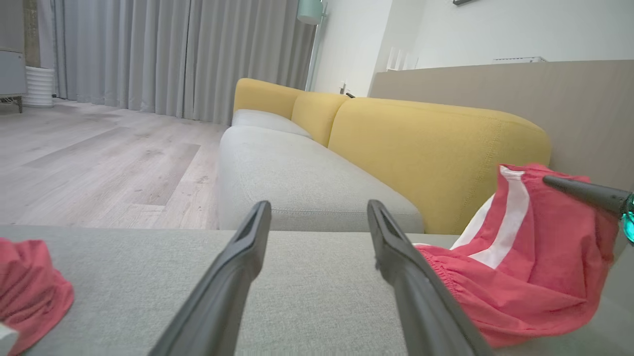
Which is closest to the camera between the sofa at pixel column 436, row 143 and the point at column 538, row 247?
The point at column 538, row 247.
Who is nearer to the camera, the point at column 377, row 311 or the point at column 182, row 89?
The point at column 377, row 311.
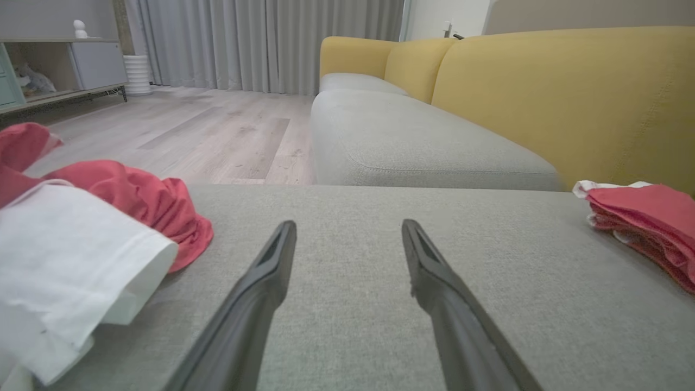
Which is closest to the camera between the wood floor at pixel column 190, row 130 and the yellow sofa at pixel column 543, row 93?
The yellow sofa.
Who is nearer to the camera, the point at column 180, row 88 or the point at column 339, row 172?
The point at column 339, row 172.
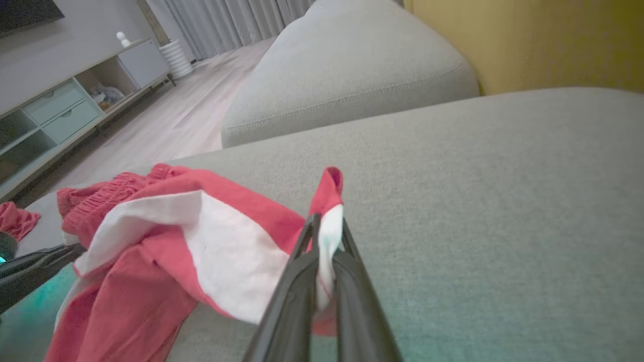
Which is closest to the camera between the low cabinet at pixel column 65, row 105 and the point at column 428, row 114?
The point at column 428, row 114.
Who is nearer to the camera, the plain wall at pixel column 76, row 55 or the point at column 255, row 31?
The plain wall at pixel column 76, row 55.
